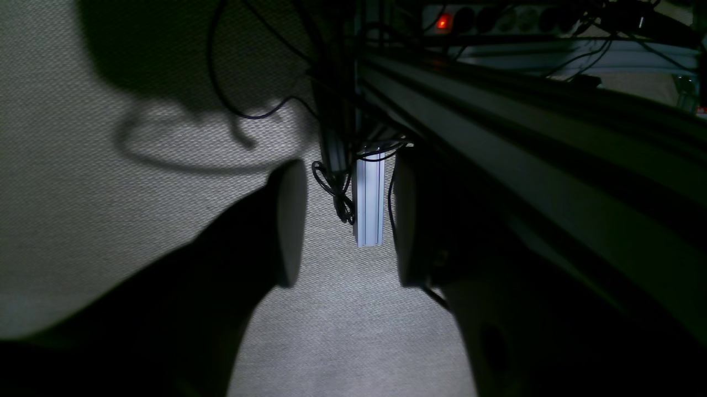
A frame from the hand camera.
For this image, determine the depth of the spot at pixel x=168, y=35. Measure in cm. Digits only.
51.1
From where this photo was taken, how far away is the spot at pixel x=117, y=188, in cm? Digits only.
61.0
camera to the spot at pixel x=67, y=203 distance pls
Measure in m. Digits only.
0.606
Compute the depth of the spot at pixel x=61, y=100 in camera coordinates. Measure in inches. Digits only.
20.8
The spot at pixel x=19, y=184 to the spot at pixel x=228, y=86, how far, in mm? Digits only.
462
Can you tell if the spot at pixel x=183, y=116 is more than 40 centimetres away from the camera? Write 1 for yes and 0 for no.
1
